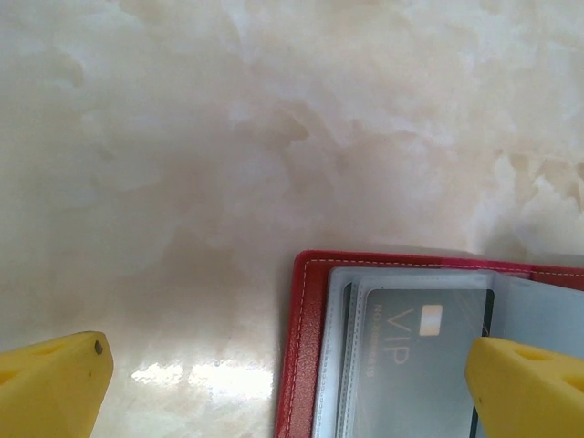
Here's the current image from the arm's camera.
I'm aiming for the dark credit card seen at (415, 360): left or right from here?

right

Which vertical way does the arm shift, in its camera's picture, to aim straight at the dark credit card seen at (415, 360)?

down

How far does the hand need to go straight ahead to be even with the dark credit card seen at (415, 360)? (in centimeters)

2.2

